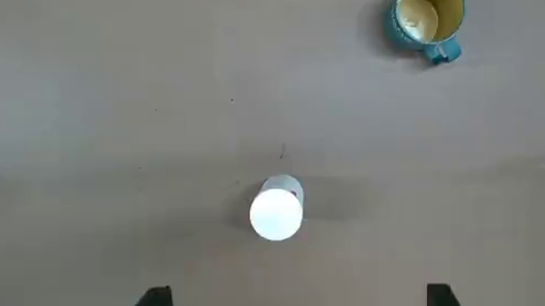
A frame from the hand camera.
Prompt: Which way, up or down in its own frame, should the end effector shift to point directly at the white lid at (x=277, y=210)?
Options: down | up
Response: down

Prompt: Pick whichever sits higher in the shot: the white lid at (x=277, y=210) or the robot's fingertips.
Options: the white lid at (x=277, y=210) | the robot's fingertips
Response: the white lid at (x=277, y=210)

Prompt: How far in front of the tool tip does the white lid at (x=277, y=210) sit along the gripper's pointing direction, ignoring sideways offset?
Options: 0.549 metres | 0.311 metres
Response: 0.311 metres

